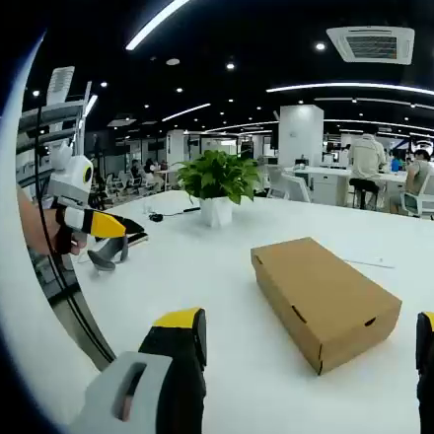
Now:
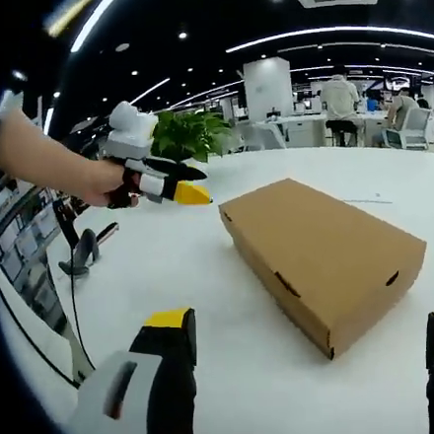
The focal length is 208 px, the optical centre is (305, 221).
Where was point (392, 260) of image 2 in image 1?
[371, 309]
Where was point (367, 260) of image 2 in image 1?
[355, 307]
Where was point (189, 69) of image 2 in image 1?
[230, 100]
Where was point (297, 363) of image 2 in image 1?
[292, 373]
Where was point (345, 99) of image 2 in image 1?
[371, 159]
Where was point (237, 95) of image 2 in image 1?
[270, 134]
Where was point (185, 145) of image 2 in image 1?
[223, 185]
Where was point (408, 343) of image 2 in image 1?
[379, 374]
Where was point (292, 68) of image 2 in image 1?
[326, 118]
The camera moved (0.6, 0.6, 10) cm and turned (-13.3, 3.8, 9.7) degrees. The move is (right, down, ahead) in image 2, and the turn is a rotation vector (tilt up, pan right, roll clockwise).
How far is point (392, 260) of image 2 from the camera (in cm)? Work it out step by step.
Same point in image 1: (371, 309)
Lens distortion: too large to triangulate
Depth by eye ≈ 19.3 cm
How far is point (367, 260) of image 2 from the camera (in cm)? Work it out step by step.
Same point in image 1: (355, 307)
Lens distortion: too large to triangulate
Depth by eye ≈ 19.7 cm
